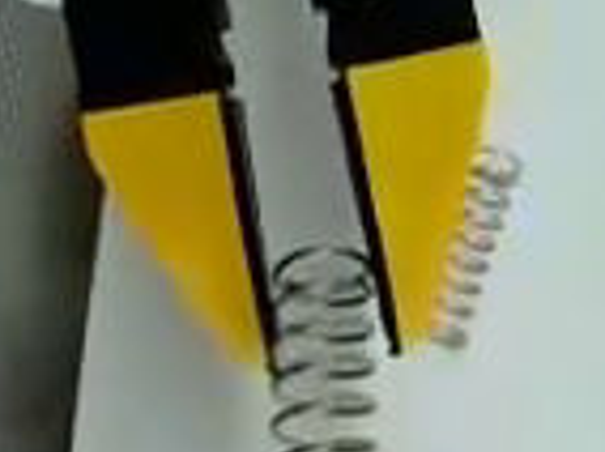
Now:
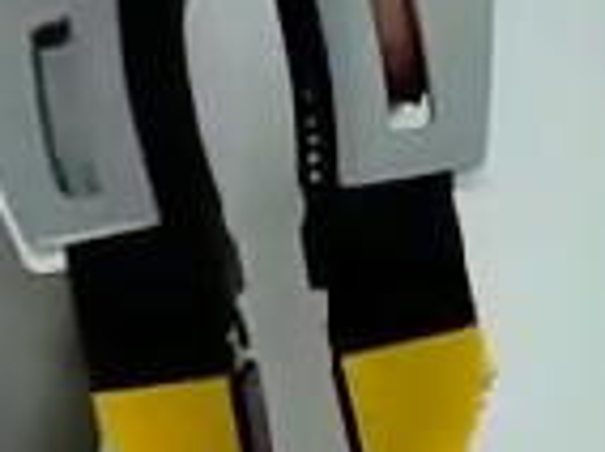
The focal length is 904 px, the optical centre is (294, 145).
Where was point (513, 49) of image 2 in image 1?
out of view
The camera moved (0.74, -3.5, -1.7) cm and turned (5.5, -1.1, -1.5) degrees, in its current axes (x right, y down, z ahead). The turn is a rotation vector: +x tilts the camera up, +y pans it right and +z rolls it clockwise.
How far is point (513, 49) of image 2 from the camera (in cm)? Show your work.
Same point in image 1: out of view, so can't triangulate
Depth ~ 31.5 cm
